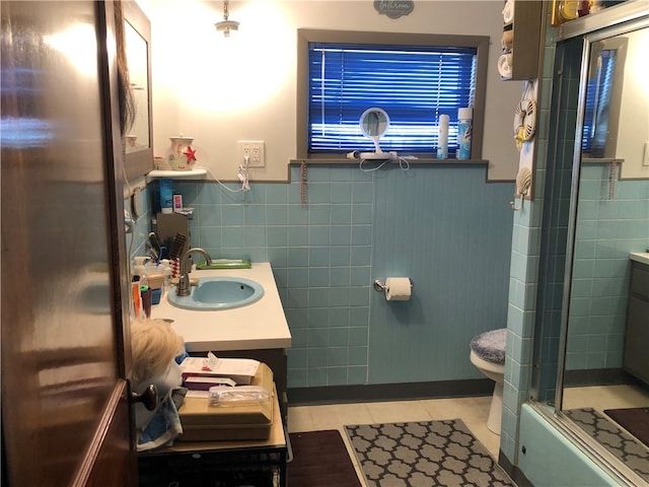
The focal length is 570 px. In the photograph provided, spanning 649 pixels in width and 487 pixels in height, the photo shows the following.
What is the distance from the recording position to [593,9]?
195 cm

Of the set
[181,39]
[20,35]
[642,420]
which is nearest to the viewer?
[20,35]

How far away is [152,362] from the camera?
55.7 inches

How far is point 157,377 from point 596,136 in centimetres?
171

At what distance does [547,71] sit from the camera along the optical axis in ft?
6.83

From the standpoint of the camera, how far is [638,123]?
2.01 meters

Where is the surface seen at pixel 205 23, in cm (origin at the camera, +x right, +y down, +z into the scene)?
(-57, -104, 271)

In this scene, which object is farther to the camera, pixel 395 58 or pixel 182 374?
pixel 395 58

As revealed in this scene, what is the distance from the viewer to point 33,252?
58 centimetres

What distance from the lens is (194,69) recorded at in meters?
2.75

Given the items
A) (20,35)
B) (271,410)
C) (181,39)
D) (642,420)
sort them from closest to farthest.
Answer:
(20,35) → (271,410) → (642,420) → (181,39)

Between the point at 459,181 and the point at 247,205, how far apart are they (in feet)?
3.67

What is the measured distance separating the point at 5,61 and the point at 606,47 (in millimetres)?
1980

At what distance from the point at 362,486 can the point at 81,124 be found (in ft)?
6.68

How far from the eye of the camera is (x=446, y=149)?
9.80 feet

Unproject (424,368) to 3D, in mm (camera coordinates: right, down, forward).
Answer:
(559, 701, 3193)

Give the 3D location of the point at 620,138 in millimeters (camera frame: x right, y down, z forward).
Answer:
(1069, -379, 2062)

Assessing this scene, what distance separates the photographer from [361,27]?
2814 mm

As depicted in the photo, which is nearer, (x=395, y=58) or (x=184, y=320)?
(x=184, y=320)

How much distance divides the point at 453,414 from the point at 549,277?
1134 mm

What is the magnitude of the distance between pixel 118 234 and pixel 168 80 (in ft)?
6.48

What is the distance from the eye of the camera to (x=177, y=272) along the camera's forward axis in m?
2.52

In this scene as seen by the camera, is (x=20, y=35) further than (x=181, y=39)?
No
